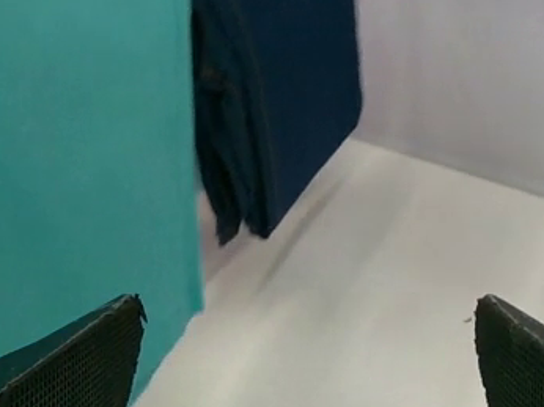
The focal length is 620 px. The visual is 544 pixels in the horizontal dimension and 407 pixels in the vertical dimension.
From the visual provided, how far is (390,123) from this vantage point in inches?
36.23

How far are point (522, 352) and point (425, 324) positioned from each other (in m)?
0.572

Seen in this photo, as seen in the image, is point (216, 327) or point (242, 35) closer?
point (242, 35)

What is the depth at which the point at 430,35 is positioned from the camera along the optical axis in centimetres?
80.3

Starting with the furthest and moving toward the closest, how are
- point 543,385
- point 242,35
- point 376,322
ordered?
1. point 376,322
2. point 242,35
3. point 543,385

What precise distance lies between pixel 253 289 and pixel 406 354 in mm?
190

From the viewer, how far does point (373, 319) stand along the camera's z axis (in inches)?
26.45

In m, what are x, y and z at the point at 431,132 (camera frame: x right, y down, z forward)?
(0.234, -0.103, 0.890)

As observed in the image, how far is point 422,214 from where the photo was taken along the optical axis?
804mm

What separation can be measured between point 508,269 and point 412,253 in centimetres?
11.5

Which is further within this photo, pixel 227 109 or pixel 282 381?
pixel 282 381

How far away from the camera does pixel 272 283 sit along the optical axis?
72.4 centimetres

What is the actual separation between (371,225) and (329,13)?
12.93 inches

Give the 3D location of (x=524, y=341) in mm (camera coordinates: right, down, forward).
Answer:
(47, 26, 111)

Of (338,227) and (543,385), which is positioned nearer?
(543,385)

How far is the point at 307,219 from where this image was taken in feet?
2.657

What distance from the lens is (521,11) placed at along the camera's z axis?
2.364 feet

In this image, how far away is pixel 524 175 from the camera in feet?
2.767

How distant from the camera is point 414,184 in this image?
2.796 ft

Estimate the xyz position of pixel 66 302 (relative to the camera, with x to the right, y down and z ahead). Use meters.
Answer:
(-0.091, 0.044, 0.281)

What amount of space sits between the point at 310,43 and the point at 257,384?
1.095 feet

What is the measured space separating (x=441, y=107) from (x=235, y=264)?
0.367 meters

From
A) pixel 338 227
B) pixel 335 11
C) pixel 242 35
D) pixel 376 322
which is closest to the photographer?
pixel 242 35
